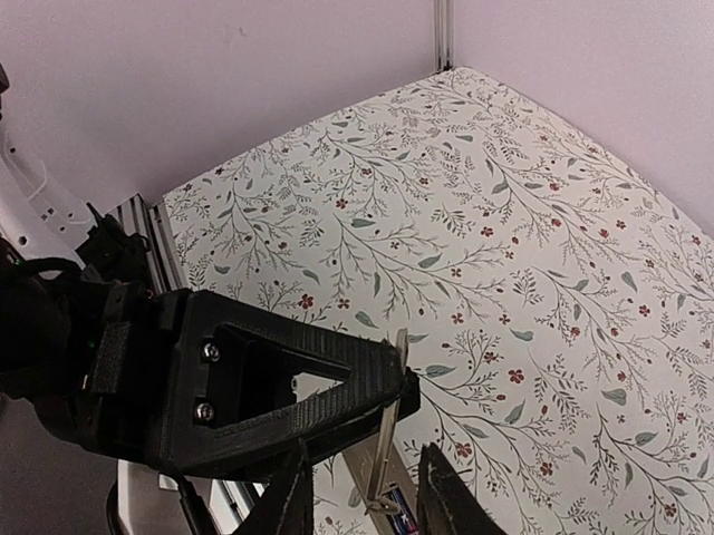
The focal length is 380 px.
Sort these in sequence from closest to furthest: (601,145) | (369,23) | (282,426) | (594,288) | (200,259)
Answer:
(282,426) → (594,288) → (200,259) → (601,145) → (369,23)

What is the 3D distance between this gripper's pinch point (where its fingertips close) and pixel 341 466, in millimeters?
284

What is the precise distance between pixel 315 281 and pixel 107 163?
0.45 meters

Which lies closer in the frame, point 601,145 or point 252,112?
point 601,145

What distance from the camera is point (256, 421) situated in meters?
0.11

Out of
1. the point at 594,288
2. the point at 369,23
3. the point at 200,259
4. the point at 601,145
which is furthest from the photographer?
the point at 369,23

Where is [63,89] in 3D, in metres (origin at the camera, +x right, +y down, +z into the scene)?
(-0.467, -0.277, 0.430)

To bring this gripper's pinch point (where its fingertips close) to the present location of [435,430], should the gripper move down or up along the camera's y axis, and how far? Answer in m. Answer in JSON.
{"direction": "down", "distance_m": 0.112}

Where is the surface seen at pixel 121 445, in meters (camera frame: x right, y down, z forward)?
(-0.080, 0.061, 0.101)

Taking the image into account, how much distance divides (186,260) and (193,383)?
0.45m

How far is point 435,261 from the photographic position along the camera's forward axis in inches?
18.32

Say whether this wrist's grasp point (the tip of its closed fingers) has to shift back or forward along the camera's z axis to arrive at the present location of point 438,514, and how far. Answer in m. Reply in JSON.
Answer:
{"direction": "back", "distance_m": 0.028}

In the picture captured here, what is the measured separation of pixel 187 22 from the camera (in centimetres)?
48.4

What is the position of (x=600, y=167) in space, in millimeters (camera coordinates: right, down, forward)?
(404, -161, 531)

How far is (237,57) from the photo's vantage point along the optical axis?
574 millimetres

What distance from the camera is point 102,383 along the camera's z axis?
10.1 cm

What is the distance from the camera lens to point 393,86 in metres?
0.80

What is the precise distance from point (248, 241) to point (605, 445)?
51.4 cm

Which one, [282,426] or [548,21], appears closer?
[282,426]

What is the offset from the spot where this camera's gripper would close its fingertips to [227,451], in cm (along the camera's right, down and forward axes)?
(-4.1, 0.5, 0.8)

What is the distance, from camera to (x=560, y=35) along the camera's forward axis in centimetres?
51.6

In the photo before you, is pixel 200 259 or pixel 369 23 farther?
pixel 369 23

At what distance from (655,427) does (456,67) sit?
0.82m

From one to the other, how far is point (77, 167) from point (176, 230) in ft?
0.78

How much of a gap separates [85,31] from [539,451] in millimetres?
803

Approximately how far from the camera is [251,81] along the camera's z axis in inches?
24.45

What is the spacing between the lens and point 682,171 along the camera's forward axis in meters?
0.44
